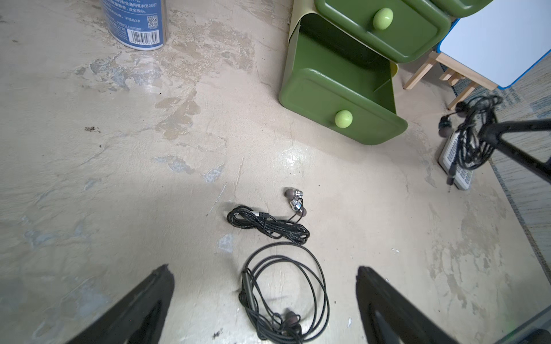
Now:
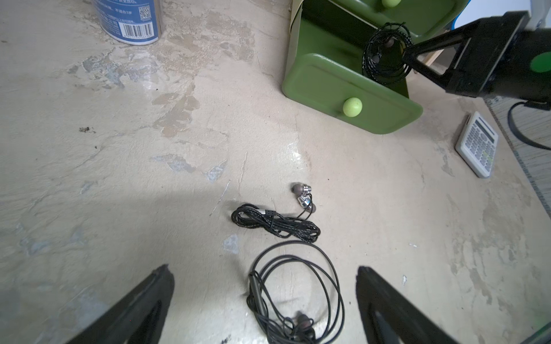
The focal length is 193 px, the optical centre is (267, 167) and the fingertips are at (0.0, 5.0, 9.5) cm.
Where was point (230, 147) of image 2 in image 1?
[228, 151]
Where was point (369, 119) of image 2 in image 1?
[358, 130]
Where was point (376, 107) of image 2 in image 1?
[366, 120]
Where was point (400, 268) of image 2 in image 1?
[383, 271]
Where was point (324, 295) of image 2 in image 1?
[311, 294]
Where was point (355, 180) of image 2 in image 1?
[344, 187]
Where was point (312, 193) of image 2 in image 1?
[303, 197]
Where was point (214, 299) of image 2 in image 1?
[208, 294]
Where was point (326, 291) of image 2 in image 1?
[313, 290]
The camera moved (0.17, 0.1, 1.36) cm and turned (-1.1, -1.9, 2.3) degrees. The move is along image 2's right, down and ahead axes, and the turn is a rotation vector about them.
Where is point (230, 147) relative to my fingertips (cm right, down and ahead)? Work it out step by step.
In image 1: (228, 151)
Lens distortion: small
Corrected for the turn = (228, 151) rotated by (1.1, 1.9, -2.3) degrees = (234, 149)
Disparity in x = 234 - 230 = 4 px, too small to triangulate
Estimated depth ~ 21.8 cm
Right of the camera ~ -4.2 cm
Down from the camera ~ -2.1 cm
From the fingertips = (right, down, depth) - fingertips = (-4.2, -2.1, 21.8) - (0.0, 5.0, 9.5) = (-4.2, -7.1, 12.3) cm
Between the fingers? no
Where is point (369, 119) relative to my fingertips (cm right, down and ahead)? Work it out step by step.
In image 1: (358, 130)
Lens distortion: small
Corrected for the turn = (358, 130) rotated by (1.1, 1.9, -2.3) degrees = (365, 122)
Disparity in x = 365 - 369 = -4 px, too small to triangulate
Estimated depth ~ 28.5 cm
Right of the camera ~ 15.1 cm
Down from the camera ~ -6.7 cm
From the fingertips = (right, down, depth) - fingertips = (15.1, -6.7, 28.5) - (0.0, 5.0, 9.5) = (15.1, -11.7, 19.0) cm
Between the fingers? no
